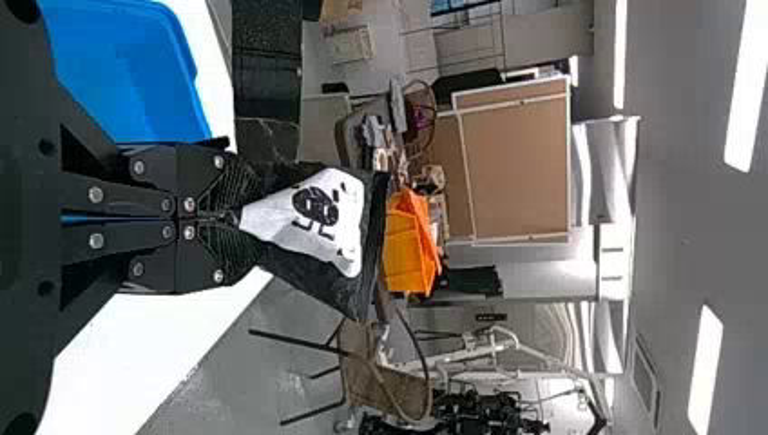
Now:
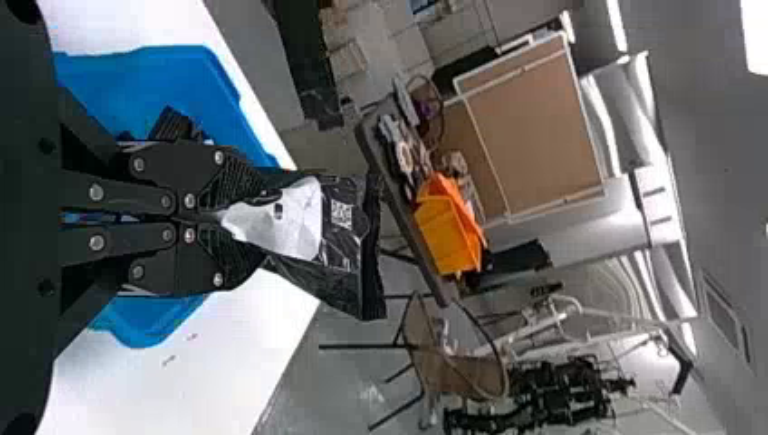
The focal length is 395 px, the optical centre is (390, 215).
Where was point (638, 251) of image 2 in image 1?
[585, 301]
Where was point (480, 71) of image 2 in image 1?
[481, 92]
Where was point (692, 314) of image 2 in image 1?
[618, 371]
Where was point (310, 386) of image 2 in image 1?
[230, 370]
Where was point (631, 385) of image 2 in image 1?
[545, 429]
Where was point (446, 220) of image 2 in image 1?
[407, 237]
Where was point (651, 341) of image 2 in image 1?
[574, 393]
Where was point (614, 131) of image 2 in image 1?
[592, 183]
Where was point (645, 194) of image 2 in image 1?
[604, 250]
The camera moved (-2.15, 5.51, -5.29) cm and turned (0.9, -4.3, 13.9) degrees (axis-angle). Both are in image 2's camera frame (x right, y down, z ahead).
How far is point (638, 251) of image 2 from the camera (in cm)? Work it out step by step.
Same point in image 1: (585, 301)
Lens distortion: small
With the camera's turn undone = (585, 301) rotated by (-0.9, 4.3, -13.9) degrees = (640, 256)
Shift in y = 256 - 251 = 5 px, too small to triangulate
Estimated depth ≈ 425.0 cm
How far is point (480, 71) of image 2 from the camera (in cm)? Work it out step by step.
Same point in image 1: (481, 92)
Lens distortion: small
With the camera's turn undone = (481, 92) rotated by (-0.9, 4.3, -13.9) degrees = (480, 75)
Shift in y = 75 - 71 = 4 px, too small to triangulate
Estimated depth ≈ 323.2 cm
